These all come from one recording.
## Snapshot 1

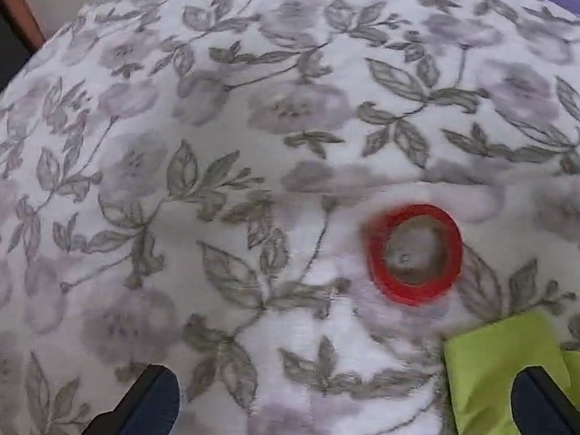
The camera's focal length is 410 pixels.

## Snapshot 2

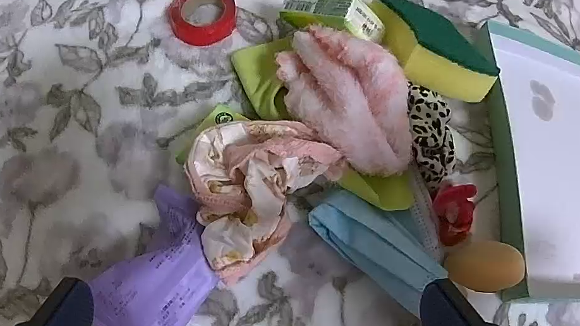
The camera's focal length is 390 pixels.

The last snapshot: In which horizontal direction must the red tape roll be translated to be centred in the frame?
right
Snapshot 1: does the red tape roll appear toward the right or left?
right
